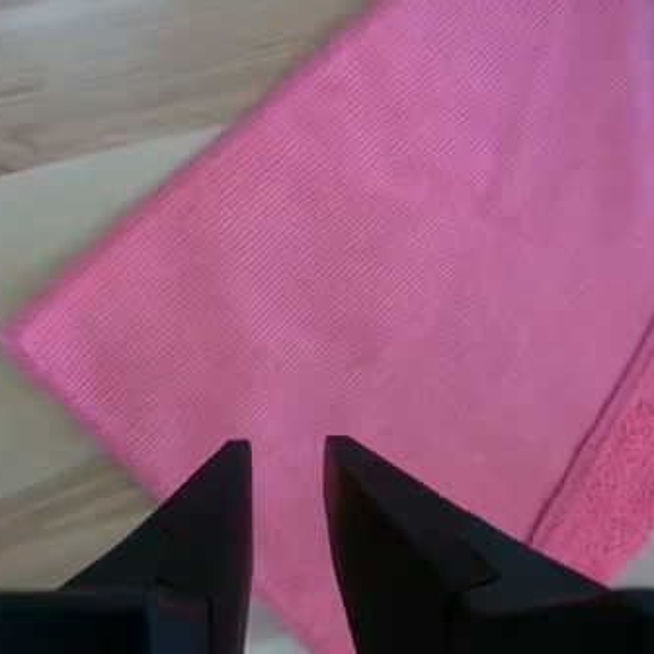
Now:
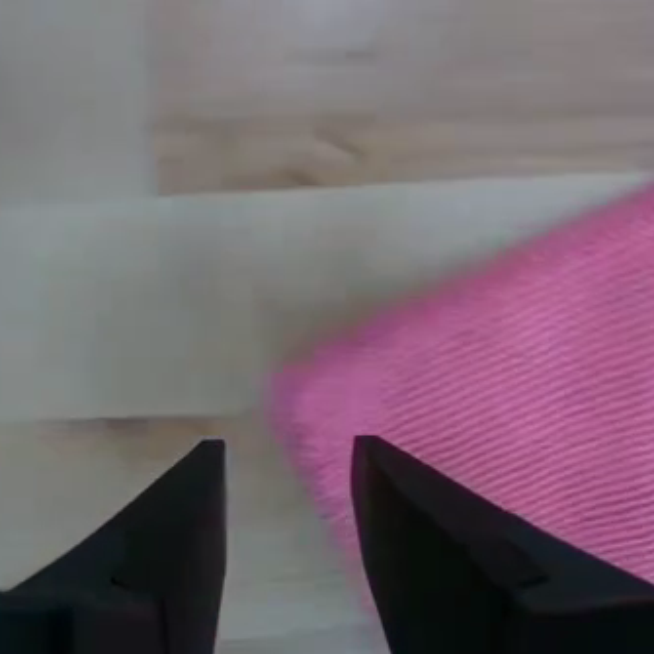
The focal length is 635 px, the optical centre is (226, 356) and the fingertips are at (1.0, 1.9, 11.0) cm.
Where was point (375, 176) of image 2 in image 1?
[46, 159]
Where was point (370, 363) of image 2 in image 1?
[61, 307]
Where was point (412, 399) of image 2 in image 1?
[92, 329]
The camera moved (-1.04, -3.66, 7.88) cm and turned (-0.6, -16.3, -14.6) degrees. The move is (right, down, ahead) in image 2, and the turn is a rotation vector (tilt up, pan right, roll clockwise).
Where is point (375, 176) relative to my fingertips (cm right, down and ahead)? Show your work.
Same point in image 1: (46, 159)
Lens distortion: small
With the camera's turn undone = (46, 159) rotated by (0.6, 16.3, 14.6) degrees = (283, 142)
Parallax in x = 283 - 375 = -92 px
Pixels from centre = 283 - 226 = 57 px
Depth = (focal length * move right - pixels from centre * move ahead) / parallax = (635 * (-1.04) - 57 * 7.88) / (-92) = (-660.4 - 449.16) / (-92) = -1109.56 / (-92) = 12.1 cm
Right of the camera = (x - centre x) * depth / focal length = (375 - 226) * 12.1 / 635 = 2.8 cm
Down from the camera = (y - centre y) * depth / focal length = (176 - 356) * 12.1 / 635 = -3.4 cm
From the fingertips = (right, down, depth) - fingertips = (2.8, -3.4, 12.1) - (1.0, 1.9, 11.0) = (1.8, -5.3, 1.1) cm
Between the fingers? no
